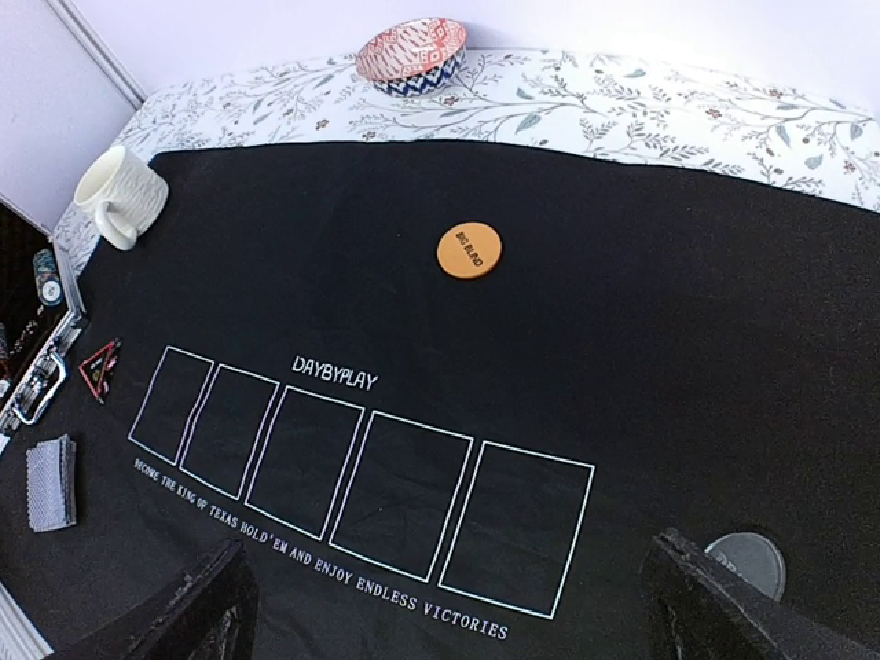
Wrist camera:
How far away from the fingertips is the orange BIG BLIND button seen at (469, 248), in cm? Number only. 28
